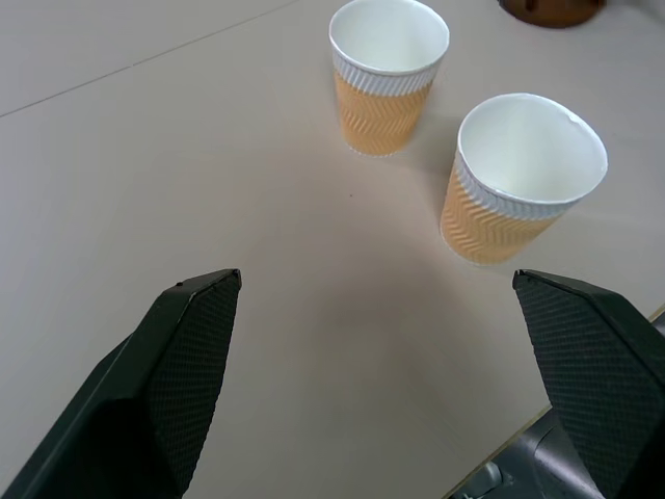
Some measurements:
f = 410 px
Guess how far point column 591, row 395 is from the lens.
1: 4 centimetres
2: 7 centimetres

2

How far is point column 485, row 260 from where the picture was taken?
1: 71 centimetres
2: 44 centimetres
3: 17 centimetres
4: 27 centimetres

4

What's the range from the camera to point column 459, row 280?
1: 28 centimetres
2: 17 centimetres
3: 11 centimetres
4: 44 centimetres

1

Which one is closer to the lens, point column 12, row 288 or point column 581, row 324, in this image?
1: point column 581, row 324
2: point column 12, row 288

1

